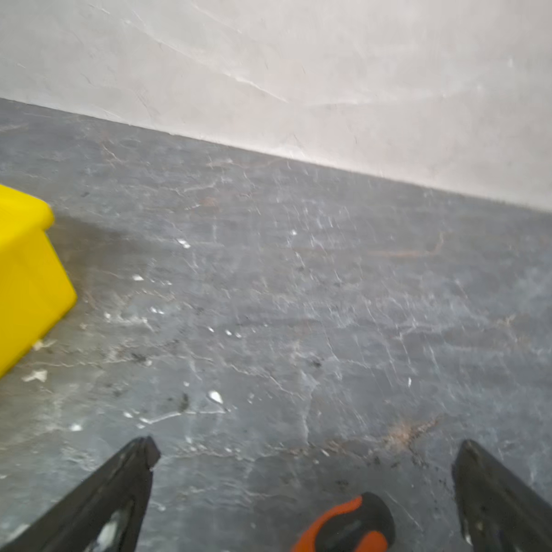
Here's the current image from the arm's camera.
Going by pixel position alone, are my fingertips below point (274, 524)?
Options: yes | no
no

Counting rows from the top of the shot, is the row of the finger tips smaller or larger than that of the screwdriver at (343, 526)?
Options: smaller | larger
smaller

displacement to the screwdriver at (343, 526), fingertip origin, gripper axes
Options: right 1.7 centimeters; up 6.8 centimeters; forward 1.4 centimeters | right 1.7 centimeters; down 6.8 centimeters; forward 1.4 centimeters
right 1.7 centimeters; down 6.8 centimeters; forward 1.4 centimeters

